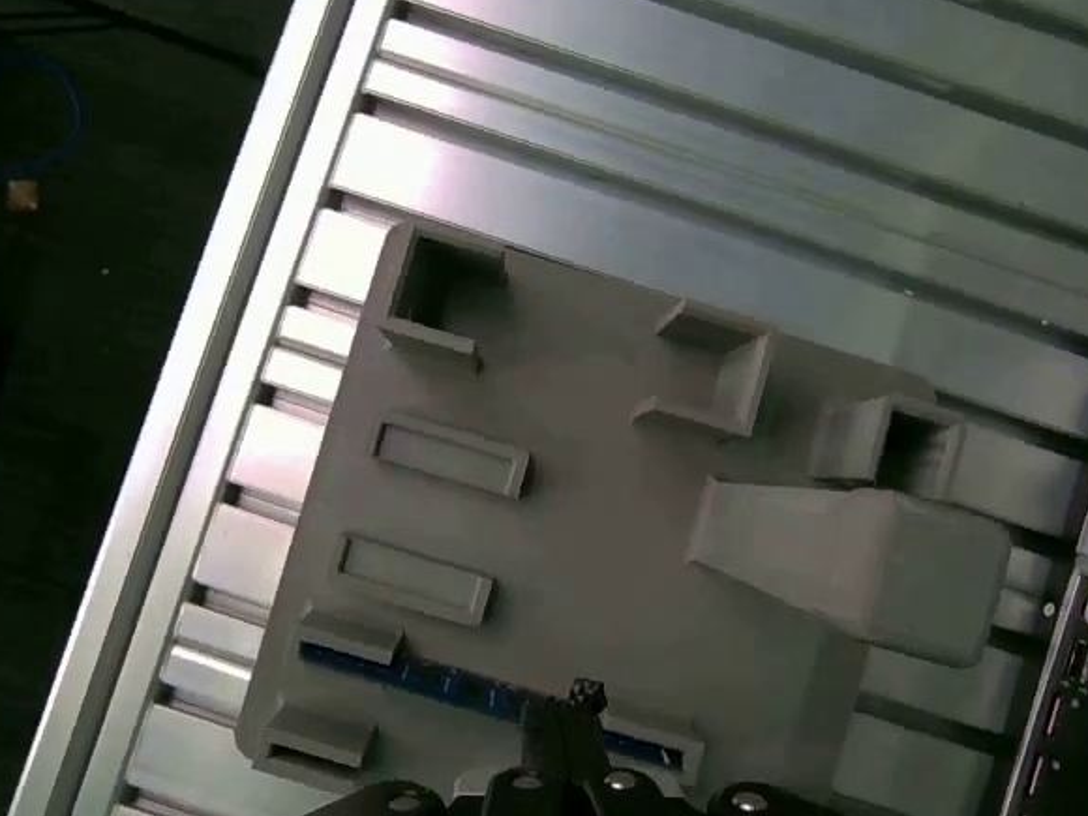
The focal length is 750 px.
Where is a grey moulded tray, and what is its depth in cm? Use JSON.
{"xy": [554, 443], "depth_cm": 27.3}
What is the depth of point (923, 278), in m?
0.28
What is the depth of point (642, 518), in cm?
27.3
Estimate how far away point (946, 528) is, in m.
0.14
